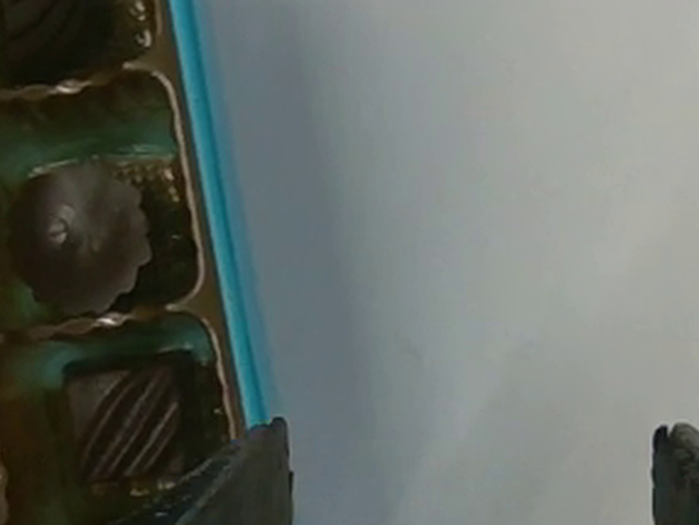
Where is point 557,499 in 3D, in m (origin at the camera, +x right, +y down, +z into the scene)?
(0.049, 0.055, 0.241)

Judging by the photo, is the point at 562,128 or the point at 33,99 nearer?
the point at 33,99

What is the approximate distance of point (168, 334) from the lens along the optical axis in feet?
0.630

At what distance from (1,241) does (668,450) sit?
0.122 metres

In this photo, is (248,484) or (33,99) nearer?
(248,484)

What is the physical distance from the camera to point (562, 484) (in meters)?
0.242

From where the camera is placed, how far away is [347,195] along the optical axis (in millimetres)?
243

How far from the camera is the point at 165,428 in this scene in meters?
0.192

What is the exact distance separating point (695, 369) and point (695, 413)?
11 millimetres

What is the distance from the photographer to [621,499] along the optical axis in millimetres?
242

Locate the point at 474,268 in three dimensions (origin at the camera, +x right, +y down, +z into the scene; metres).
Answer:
(0.029, 0.002, 0.244)

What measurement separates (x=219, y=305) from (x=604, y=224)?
10.7 centimetres

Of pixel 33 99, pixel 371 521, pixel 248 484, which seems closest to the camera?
pixel 248 484

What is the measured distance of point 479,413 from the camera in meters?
0.242

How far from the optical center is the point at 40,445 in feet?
0.612

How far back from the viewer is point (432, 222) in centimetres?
24.4

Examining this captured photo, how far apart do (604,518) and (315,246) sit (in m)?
0.092

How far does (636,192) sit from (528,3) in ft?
0.167

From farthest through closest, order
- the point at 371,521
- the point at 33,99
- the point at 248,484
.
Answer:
the point at 371,521
the point at 33,99
the point at 248,484

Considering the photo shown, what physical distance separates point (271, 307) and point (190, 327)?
53 millimetres

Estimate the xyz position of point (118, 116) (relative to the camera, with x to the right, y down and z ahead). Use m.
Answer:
(-0.040, -0.025, 0.196)

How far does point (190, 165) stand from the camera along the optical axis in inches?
7.01
